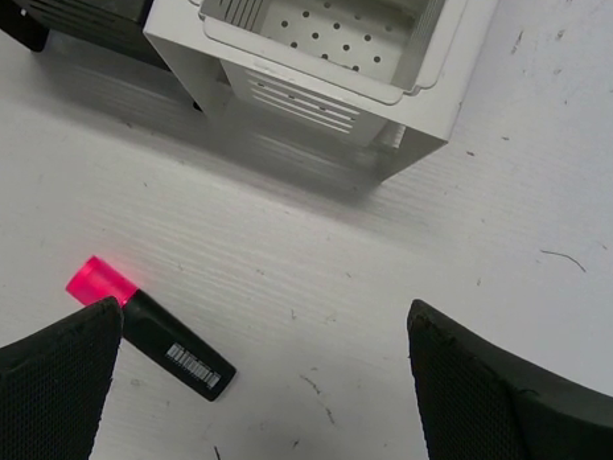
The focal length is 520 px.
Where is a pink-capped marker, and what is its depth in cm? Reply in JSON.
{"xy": [145, 324], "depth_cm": 28.5}
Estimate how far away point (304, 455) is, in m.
0.304
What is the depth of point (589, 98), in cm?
29.3
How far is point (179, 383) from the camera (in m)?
0.303
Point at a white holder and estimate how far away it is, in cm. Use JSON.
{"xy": [297, 73], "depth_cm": 16.6}
